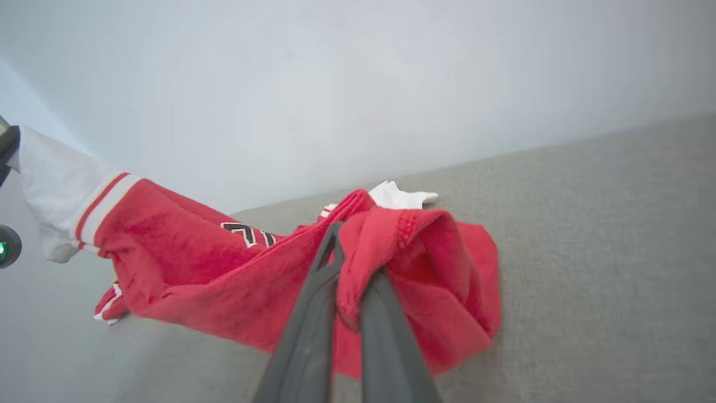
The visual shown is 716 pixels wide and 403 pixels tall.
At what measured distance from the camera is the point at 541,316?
7.34 inches

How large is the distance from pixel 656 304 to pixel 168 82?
0.930 meters

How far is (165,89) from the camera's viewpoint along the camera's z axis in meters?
0.704

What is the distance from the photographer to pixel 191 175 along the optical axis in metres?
0.885

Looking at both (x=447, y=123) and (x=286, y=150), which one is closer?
(x=447, y=123)

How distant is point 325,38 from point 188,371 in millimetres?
558

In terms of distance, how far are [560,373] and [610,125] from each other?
0.522m

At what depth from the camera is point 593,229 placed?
0.727 feet

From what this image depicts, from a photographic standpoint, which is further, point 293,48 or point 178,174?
point 178,174

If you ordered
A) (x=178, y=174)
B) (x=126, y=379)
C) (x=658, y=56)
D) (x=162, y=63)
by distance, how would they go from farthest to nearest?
(x=178, y=174) → (x=162, y=63) → (x=658, y=56) → (x=126, y=379)

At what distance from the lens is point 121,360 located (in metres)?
0.334

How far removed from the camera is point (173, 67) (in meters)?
0.658

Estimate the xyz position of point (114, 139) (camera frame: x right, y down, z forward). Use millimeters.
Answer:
(-803, -203, 881)

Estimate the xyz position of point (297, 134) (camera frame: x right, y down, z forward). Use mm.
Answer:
(-146, -163, 672)

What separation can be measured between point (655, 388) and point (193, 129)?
928 mm

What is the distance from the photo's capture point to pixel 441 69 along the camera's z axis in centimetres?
50.5

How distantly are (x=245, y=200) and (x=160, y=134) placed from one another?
313 millimetres

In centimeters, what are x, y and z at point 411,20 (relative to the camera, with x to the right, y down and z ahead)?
(9.4, -31.2, 47.1)

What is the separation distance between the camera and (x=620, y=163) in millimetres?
270

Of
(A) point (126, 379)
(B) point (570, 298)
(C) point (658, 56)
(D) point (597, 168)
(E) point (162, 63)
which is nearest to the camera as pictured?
(B) point (570, 298)

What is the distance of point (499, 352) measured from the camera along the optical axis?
181mm

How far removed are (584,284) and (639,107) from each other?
1.547ft

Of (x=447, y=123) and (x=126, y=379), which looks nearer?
(x=126, y=379)
